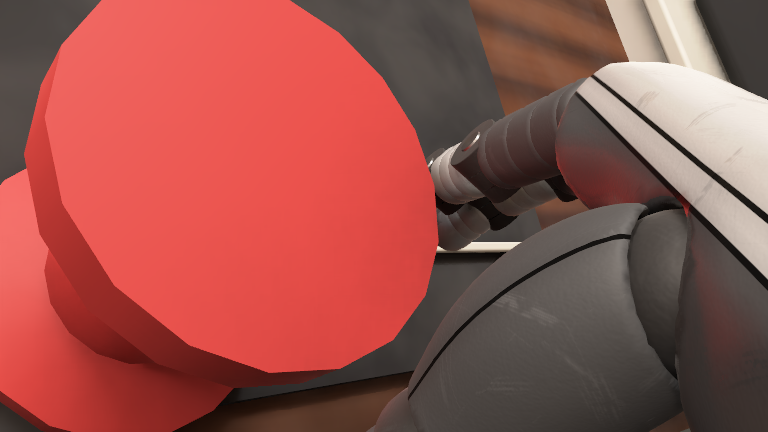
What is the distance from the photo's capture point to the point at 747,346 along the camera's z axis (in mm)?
63

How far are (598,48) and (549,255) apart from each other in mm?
467

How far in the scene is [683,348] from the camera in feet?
0.241

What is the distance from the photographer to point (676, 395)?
8.2cm

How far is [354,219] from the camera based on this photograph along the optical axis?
147 mm

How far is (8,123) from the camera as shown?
0.667ft

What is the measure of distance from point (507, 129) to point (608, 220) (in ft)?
0.239

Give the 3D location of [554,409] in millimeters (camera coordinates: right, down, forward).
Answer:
(22, 24, 85)

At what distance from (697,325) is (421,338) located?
21.0 centimetres

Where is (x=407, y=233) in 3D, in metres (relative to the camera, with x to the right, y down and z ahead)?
(0.005, 0.004, 0.156)

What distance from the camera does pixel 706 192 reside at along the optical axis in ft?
0.260

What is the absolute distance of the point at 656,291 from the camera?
7.9 centimetres

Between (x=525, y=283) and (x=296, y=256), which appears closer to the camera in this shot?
(x=525, y=283)

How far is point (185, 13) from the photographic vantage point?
0.140 metres

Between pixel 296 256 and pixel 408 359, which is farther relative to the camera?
pixel 408 359

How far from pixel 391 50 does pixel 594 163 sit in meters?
0.243

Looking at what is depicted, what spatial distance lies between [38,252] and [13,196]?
0.019 metres

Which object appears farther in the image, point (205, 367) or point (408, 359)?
point (408, 359)

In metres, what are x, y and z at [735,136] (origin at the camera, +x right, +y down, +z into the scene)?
(0.044, -0.010, 0.084)

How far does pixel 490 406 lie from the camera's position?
3.50 inches

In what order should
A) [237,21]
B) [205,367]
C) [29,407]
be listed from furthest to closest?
[29,407] > [237,21] > [205,367]

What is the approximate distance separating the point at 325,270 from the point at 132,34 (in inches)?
2.33

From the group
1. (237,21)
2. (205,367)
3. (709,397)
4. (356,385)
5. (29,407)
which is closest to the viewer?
(709,397)
